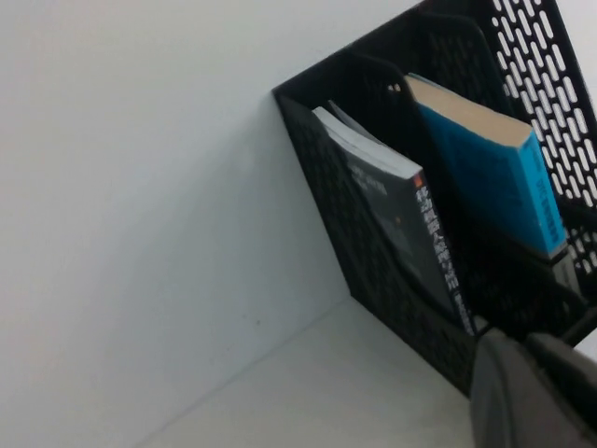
Q1. How far is it from the stand @ column 373, row 281 over to the point at column 450, row 50?
A1. 242 mm

Q2. How far is it from the point at column 361, row 83 over to the point at column 536, row 240?
A2. 219 mm

Q3. How far is it from the point at column 96, row 124 over to the point at column 144, row 22?
A3. 94 mm

Q4. How far is it from the point at column 391, row 137 over to the point at column 562, row 38?
A4. 178 mm

Q5. Range to the stand @ column 373, row 281?
A5. 583 mm

Q6. Quick one: the point at column 536, row 240 or the point at column 450, row 50, which is farther out from the camera?
A6. the point at column 450, row 50

Q7. How much distance separates the camera from the point at column 144, row 22?
A7. 471 mm

Q8. How far is the point at column 562, row 38 from where the picture was taken?
A8. 525 mm

